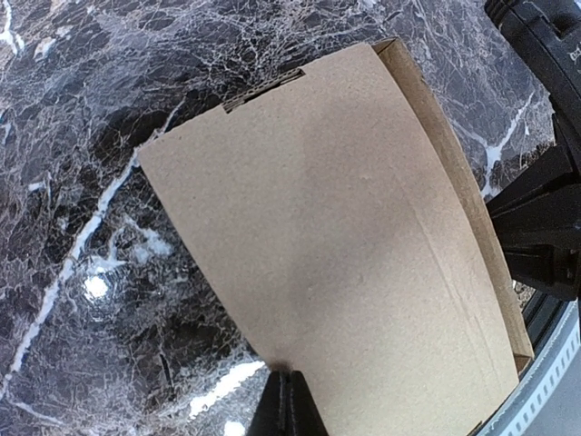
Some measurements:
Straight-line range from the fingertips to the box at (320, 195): 6 cm.
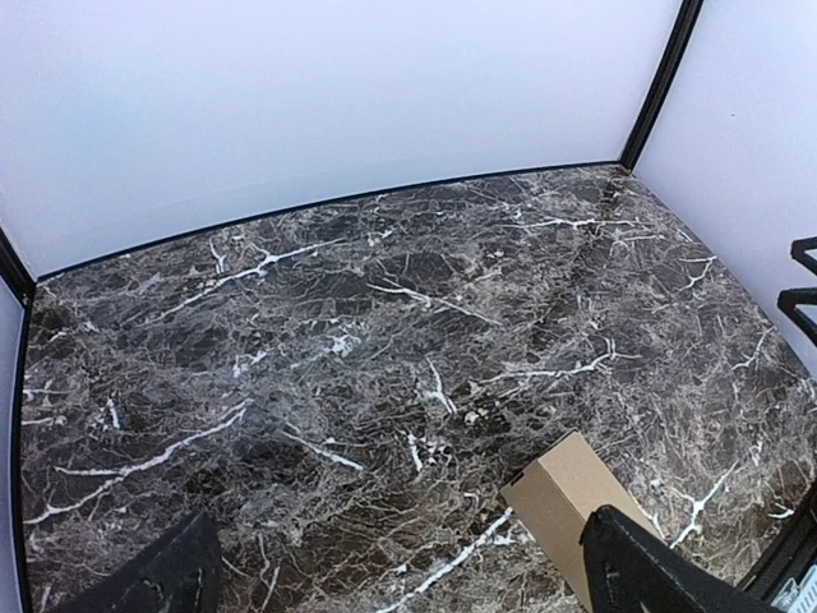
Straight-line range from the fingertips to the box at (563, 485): 26 cm.
